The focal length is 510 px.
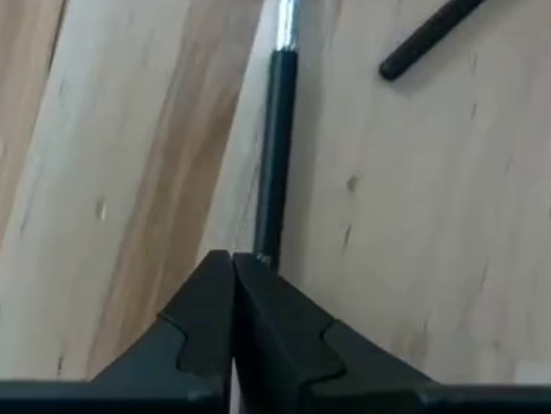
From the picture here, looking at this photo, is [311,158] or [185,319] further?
[311,158]

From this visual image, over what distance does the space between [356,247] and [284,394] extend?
0.058 m

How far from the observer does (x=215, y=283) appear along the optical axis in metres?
0.088

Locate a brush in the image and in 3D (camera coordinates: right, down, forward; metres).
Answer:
[275,108], at (0.000, -0.023, 0.118)

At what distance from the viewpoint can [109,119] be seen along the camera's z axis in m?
0.113

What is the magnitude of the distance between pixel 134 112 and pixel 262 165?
0.032m

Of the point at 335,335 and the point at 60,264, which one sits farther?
the point at 60,264

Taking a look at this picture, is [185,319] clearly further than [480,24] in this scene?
No

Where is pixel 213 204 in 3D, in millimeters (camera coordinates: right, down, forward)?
(-14, -1, 117)

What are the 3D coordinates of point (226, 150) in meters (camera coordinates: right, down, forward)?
(-0.012, -0.013, 0.118)

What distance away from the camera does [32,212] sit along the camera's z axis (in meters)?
0.110

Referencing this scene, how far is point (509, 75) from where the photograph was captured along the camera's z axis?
0.426 ft

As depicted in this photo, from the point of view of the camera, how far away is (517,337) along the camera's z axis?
0.129 meters

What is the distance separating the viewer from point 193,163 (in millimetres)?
116

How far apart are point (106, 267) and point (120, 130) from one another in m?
0.032

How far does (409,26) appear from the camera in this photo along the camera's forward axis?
4.95 inches

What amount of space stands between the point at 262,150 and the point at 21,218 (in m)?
0.058

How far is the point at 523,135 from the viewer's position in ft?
0.427
